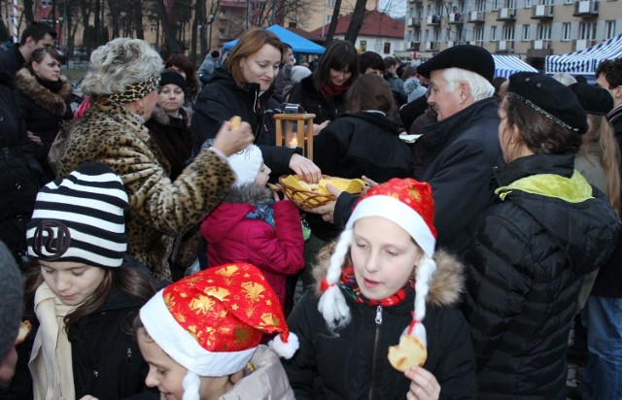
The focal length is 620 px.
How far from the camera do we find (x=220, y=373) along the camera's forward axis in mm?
2105

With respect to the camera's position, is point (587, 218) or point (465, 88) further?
point (465, 88)

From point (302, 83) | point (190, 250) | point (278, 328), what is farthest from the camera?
point (302, 83)

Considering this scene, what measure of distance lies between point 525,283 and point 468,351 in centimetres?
34

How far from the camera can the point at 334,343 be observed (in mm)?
2314

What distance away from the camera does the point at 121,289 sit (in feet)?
8.55

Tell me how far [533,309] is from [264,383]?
111 cm

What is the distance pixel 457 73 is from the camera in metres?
3.18

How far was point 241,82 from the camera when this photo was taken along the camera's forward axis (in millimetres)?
3820

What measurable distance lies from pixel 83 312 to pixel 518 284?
170cm

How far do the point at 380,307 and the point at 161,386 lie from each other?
2.70ft

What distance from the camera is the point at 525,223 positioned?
235 centimetres

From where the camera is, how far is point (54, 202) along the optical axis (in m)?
2.47

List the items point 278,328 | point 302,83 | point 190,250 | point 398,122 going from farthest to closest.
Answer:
point 398,122, point 302,83, point 190,250, point 278,328

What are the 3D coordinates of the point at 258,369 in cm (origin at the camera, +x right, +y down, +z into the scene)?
(-19, 60, 218)

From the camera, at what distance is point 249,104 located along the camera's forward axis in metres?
3.85

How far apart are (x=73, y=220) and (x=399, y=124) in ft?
19.3

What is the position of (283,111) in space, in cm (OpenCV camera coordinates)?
(-18, -58, 401)

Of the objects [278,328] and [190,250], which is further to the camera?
[190,250]

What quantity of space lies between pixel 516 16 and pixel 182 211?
62878 mm

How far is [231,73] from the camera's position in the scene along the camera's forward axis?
3832mm

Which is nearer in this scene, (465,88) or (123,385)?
(123,385)

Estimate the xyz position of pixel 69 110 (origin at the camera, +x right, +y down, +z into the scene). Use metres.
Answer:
(-2.82, -1.05, 7.23)
